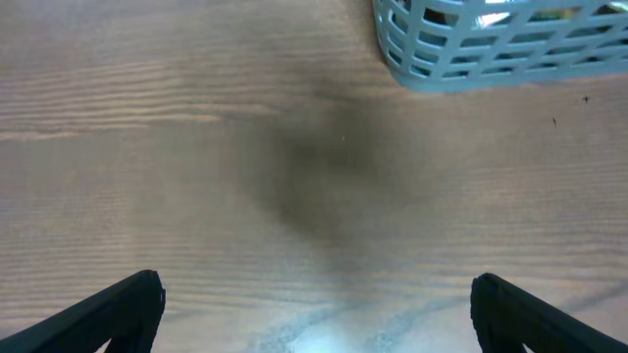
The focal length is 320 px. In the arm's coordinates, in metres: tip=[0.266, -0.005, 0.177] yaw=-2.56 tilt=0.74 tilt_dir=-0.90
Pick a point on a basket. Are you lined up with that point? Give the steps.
Basket: pixel (461, 44)
Where the gripper would land if lowered vertically: (331, 276)
Error right in the image ≈ 0.093 m
Error up in the image ≈ 0.156 m
Image right, in the arm's axes = (cos(yaw), sin(yaw)) = (cos(-2.56), sin(-2.56)) = (-0.836, -0.549)
Image up, in the arm's axes = (-sin(yaw), cos(yaw)) = (0.549, -0.836)
Move = error right × image right + error up × image up = 0.093 × (-0.836, -0.549) + 0.156 × (0.549, -0.836) = (0.008, -0.181) m
Target = tip + move = (0.266, -0.005) + (0.008, -0.181) = (0.274, -0.186) m
Distance to move = √(0.008² + (-0.181)²) = 0.181 m
Lined up (within 0.02 m)? 0.181 ≥ 0.02, so no
